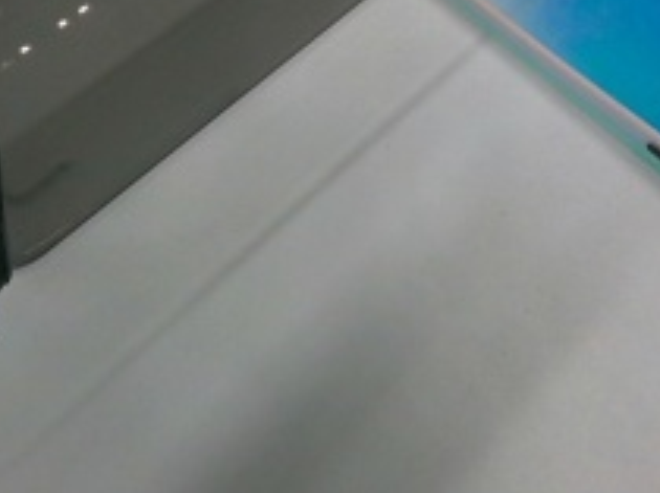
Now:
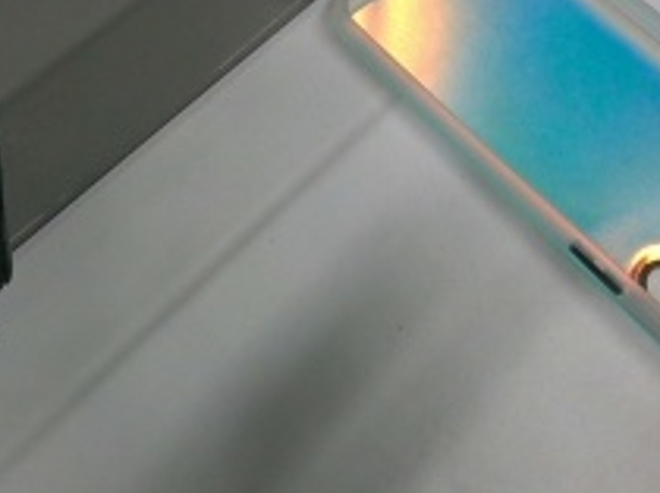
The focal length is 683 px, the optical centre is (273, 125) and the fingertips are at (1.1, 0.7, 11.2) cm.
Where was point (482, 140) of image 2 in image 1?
[567, 64]
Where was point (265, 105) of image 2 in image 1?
[374, 43]
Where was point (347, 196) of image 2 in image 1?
[445, 116]
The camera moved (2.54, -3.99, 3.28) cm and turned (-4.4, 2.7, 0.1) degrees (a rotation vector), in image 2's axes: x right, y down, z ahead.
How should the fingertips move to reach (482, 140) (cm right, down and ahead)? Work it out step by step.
In image 1: (567, 64)
Lens distortion: small
Corrected for the turn = (567, 64) rotated by (4.4, -2.7, -0.1) degrees = (532, 12)
Disparity in y = 12 − 140 = -128 px
Pixels from centre = 12 − 125 = -113 px
Depth = (focal length × move down − pixels from centre × move ahead) / disparity = (683 × (-3.99) − (-113) × 3.28) / (-128) = (-2725.17 − (-370.64)) / (-128) = -2354.53 / (-128) = 18.4 cm
Right of the camera = (x − centre x) × depth / focal length = (482 − 273) × 18.4 / 683 = 5.6 cm
Down from the camera = (y − centre y) × depth / focal length = (140 − 125) × 18.4 / 683 = 0.4 cm
From the fingertips = (right, down, depth) − fingertips = (5.6, 0.4, 18.4) − (1.1, 0.7, 11.2) = (4.5, -0.3, 7.2) cm
Is that point where the fingertips would close? no
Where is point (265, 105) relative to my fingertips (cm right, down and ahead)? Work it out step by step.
In image 1: (374, 43)
Lens distortion: small
Corrected for the turn = (374, 43) rotated by (4.4, -2.7, -0.1) degrees = (342, -10)
Disparity in y = -10 − 105 = -115 px
Pixels from centre = -10 − 125 = -135 px
Depth = (focal length × move down − pixels from centre × move ahead) / disparity = (683 × (-3.99) − (-135) × 3.28) / (-115) = (-2725.17 − (-442.8)) / (-115) = -2282.37 / (-115) = 19.8 cm
Right of the camera = (x − centre x) × depth / focal length = (265 − 273) × 19.8 / 683 = -0.2 cm
Down from the camera = (y − centre y) × depth / focal length = (105 − 125) × 19.8 / 683 = -0.6 cm
From the fingertips = (right, down, depth) − fingertips = (-0.2, -0.6, 19.8) − (1.1, 0.7, 11.2) = (-1.3, -1.3, 8.6) cm
Is that point where the fingertips would close? no
